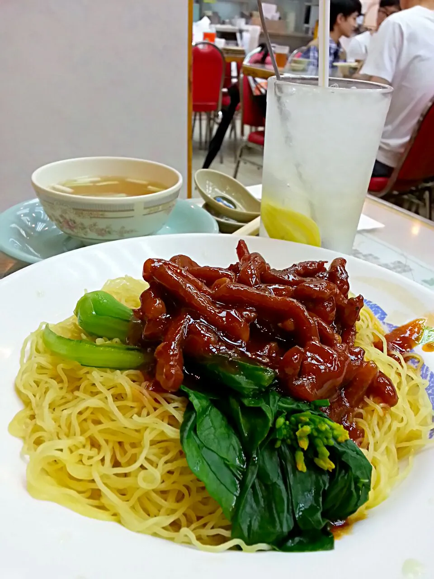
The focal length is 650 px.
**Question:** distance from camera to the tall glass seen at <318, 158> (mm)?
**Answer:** 461 millimetres, roughly.

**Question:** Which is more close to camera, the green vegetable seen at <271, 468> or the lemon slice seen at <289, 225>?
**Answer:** It looks like the green vegetable is nearer.

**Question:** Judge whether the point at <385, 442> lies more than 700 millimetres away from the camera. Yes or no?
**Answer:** no

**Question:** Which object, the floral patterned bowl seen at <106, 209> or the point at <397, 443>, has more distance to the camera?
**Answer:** That's the floral patterned bowl seen at <106, 209>.

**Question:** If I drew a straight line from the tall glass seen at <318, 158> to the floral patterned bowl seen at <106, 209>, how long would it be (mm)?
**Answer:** About 153 millimetres.

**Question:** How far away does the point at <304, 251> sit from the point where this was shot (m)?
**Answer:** Estimated at 0.452 metres.

